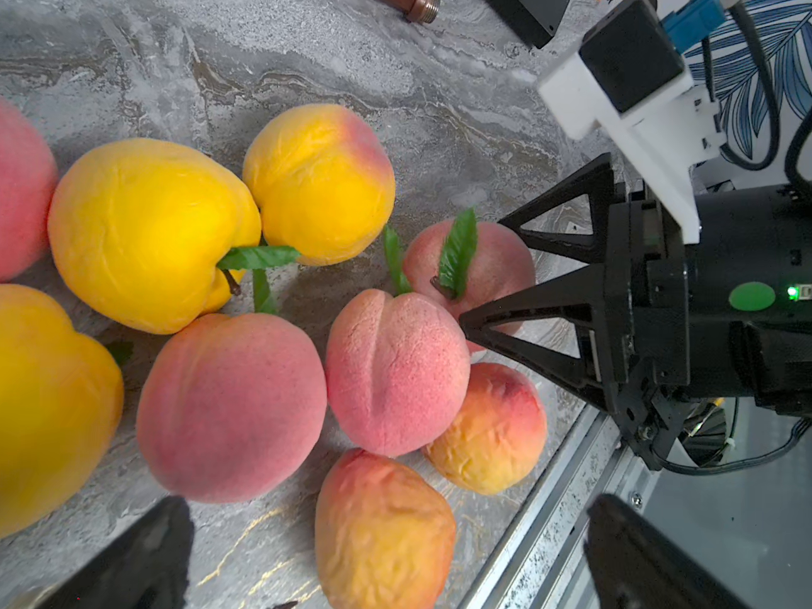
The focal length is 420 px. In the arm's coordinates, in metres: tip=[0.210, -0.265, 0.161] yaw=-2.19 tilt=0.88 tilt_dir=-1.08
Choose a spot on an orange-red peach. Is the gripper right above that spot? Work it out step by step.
Orange-red peach: pixel (383, 519)
Spot straight below the gripper: (292, 478)
Error right in the picture ≈ 0.045 m
Error up in the picture ≈ -0.020 m
Picture right, in the arm's axes = (cos(yaw), sin(yaw)) = (cos(-2.19), sin(-2.19)) = (-0.580, -0.814)
Picture up, in the arm's axes = (-sin(yaw), cos(yaw)) = (0.814, -0.580)
Move = error right · picture right + error up · picture up = 0.045 · (-0.580, -0.814) + (-0.020) · (0.814, -0.580) = (-0.042, -0.025) m
Goal = tip + move = (0.210, -0.265) + (-0.042, -0.025) = (0.168, -0.290) m
Distance to move = √((-0.042)² + (-0.025)²) = 0.049 m
Lined up (within 0.02 m)? 0.049 ≥ 0.02, so no
